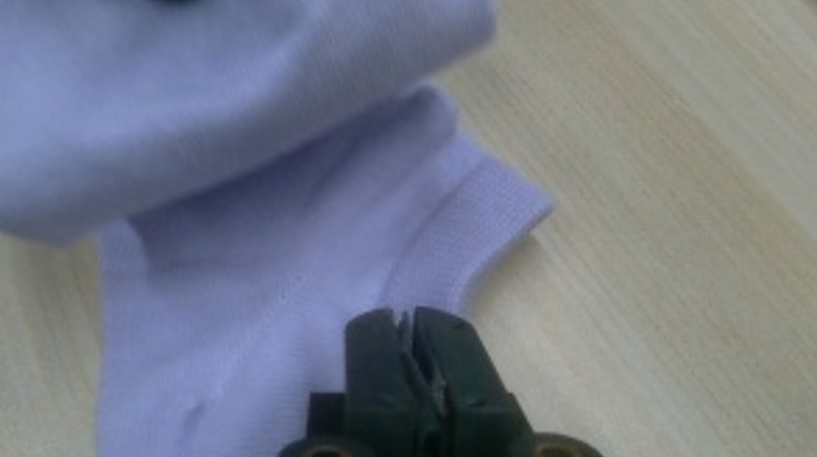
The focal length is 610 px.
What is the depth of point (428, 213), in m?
0.117
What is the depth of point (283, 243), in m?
0.115
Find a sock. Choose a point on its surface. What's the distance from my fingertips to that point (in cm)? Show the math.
Where the fingertips would meet: pixel (395, 364), depth ≈ 11.2 cm
Sock: pixel (363, 227), depth ≈ 11.4 cm
Ahead = object depth - fingertip depth = 11.4 - 11.2 = 0.2 cm
Right of the fingertips ≈ -0.6 cm
Down from the fingertips ≈ -2.6 cm
Straight-line distance = √(ahead² + right² + down²) = √(0.2² + (-0.6)² + (-2.6)²) = 2.7 cm
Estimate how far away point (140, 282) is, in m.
0.121
